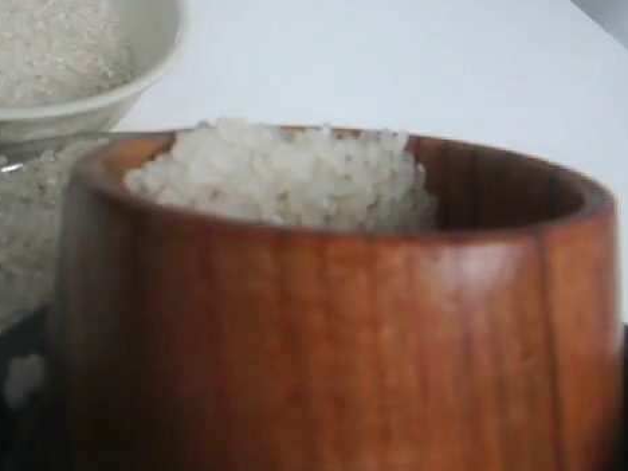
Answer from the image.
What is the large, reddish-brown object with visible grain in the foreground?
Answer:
It is a round wooden cup or bowl.
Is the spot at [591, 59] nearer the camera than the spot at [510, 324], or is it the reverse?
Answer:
Between the spot at [591, 59] and the spot at [510, 324], the lens is nearest to the spot at [510, 324].
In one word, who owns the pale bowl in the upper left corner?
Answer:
Unknown
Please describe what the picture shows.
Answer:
The picture shows a close view of a wooden container holding whitish grains, with other containers of similar grains to the left and a white surface behind them.
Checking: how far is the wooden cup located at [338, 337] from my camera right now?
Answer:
The scene depth at the wooden cup located at [338, 337] is 6.4 centimetres.
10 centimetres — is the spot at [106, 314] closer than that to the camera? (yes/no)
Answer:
yes
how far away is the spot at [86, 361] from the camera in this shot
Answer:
The range from the camera to the spot at [86, 361] is 7.5 centimetres.
